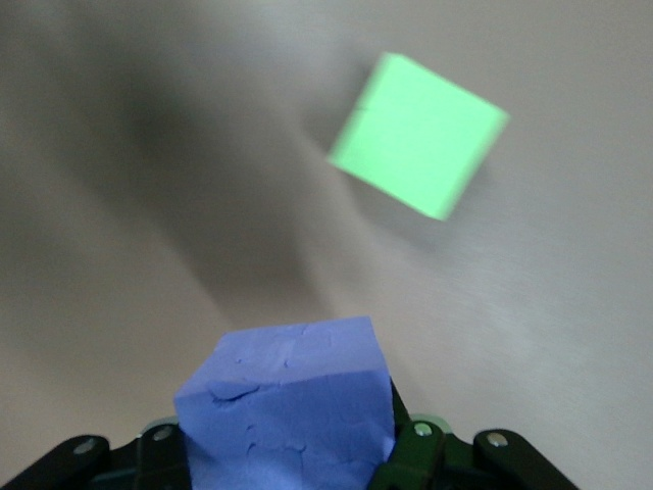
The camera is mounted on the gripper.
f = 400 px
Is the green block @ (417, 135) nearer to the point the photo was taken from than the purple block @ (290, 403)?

No

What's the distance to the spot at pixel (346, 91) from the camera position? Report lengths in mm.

The depth is 246 mm.

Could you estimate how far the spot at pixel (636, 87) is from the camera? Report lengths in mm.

233 mm or so.

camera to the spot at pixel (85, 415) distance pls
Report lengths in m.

Maybe 0.295 m.

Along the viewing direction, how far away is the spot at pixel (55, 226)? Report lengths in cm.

It's about 27.3 cm away.

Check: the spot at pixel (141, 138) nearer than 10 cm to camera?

No

